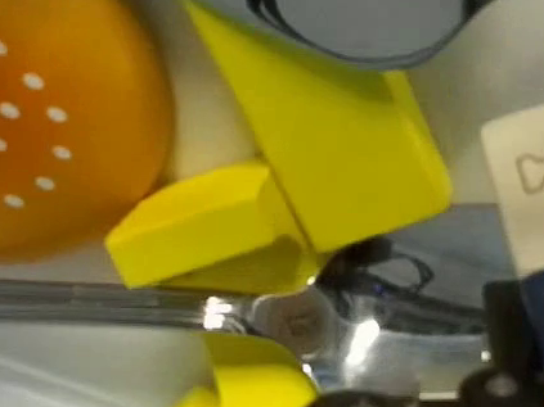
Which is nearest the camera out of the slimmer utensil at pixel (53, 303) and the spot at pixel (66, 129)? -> The spot at pixel (66, 129).
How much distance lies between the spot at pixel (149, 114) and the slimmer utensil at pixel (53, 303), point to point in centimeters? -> 5.7 cm.
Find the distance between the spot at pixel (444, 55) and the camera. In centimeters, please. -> 18.6 cm.
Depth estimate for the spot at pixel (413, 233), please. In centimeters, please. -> 19.4 cm.
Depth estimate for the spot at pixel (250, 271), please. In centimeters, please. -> 19.6 cm.
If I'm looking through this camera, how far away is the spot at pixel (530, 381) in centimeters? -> 12.4 cm.
